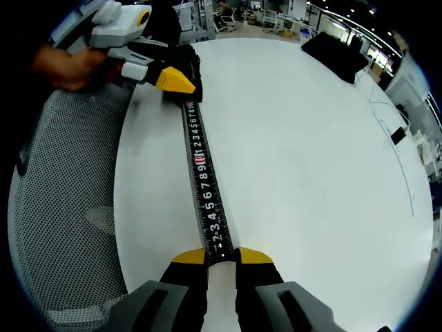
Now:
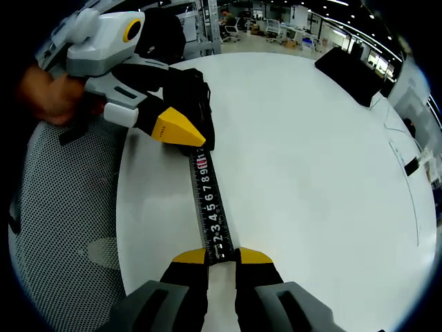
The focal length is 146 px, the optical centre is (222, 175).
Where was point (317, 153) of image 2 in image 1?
[293, 108]
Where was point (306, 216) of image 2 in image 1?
[283, 150]
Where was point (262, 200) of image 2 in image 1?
[241, 135]
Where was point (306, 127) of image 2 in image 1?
[285, 90]
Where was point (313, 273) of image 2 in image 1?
[297, 204]
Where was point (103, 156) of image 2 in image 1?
[109, 118]
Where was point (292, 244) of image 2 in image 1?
[271, 172]
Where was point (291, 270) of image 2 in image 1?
[272, 197]
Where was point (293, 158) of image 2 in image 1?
[270, 109]
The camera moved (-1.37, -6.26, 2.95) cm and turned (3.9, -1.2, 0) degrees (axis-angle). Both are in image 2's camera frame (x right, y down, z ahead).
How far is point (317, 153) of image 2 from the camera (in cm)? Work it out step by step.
In image 1: (293, 108)
Lens distortion: too large to triangulate
Estimated depth ≈ 16.7 cm
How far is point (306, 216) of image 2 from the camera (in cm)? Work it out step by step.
In image 1: (283, 150)
Lens distortion: too large to triangulate
Estimated depth ≈ 13.4 cm
